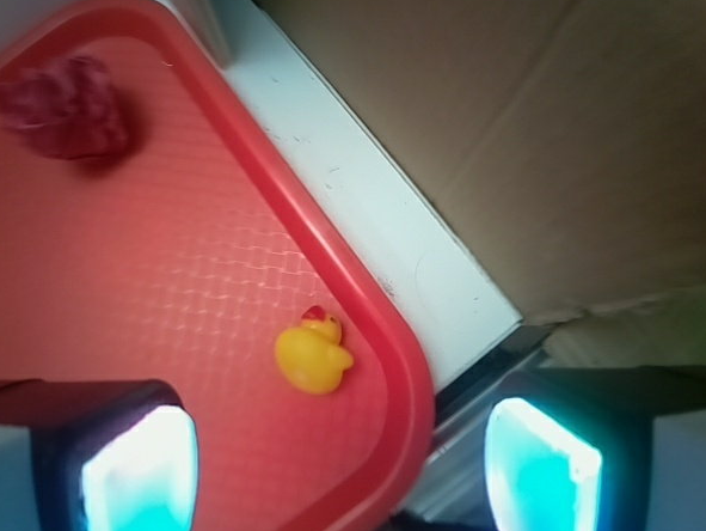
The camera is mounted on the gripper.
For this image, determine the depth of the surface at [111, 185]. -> The range from the camera to the surface at [111, 185] is 19.6 centimetres.
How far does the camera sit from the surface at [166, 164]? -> The estimated depth of the surface at [166, 164] from the camera is 20.0 centimetres.
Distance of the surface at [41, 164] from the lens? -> The range from the camera to the surface at [41, 164] is 19.5 centimetres.
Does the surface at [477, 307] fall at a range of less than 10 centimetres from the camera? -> no
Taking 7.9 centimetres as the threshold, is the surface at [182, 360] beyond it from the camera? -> yes
